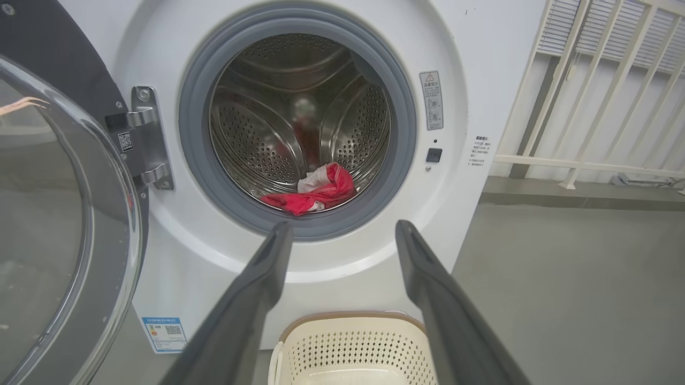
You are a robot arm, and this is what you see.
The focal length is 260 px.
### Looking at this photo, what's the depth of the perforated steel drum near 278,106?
Estimated at 71.0 cm.

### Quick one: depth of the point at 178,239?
Maybe 45.1 cm.

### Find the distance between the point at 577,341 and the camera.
The depth is 69.9 cm.

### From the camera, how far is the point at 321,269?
Around 52.0 cm.

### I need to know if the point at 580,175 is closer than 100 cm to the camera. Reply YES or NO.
NO

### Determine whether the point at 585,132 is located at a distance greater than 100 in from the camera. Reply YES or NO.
NO

